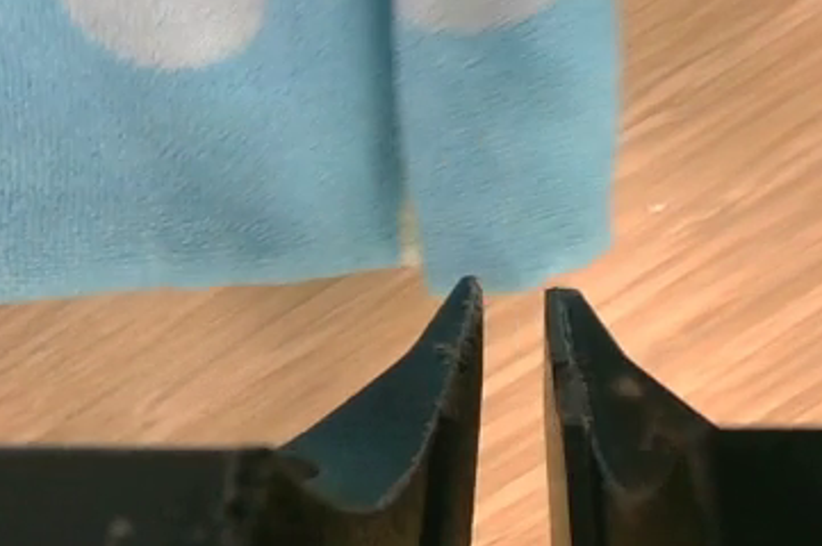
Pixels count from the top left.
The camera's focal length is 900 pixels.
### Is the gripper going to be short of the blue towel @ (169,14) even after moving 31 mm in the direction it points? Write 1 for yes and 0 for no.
1

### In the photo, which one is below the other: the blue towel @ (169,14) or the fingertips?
The fingertips.

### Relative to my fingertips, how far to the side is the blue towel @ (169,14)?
Left by 0.076 m.

